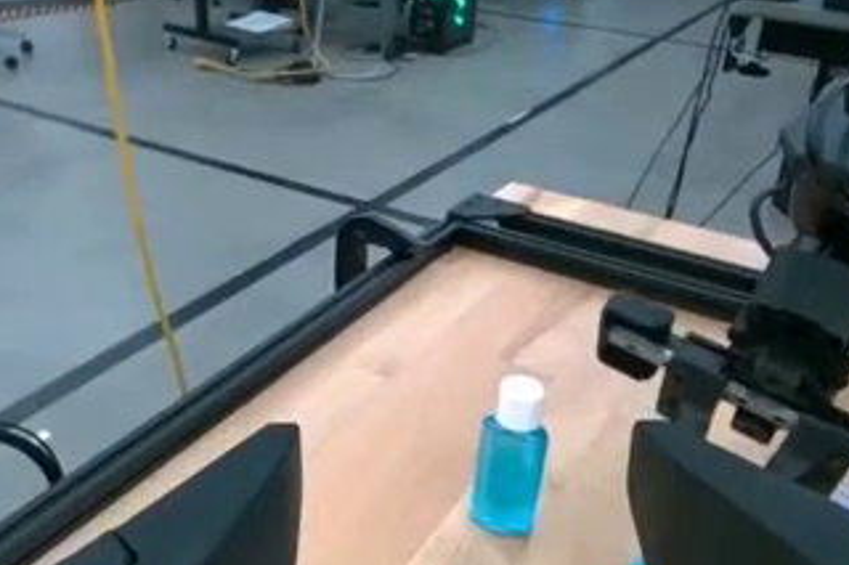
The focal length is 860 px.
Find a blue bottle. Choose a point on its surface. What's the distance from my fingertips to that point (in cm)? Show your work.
Where the fingertips would meet: at (460, 450), depth ≈ 11.0 cm
Blue bottle: at (513, 433), depth ≈ 43.7 cm
Forward = object depth - fingertip depth = 43.7 - 11.0 = 32.7 cm
Right of the fingertips ≈ 5.7 cm
Down from the fingertips ≈ 4.9 cm
Straight-line distance = sqrt(forward^2 + right^2 + down^2) = sqrt(32.7^2 + 5.7^2 + 4.9^2) = 33.6 cm
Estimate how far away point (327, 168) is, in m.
3.413
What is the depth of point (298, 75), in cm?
455.5
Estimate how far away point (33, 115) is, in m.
3.918
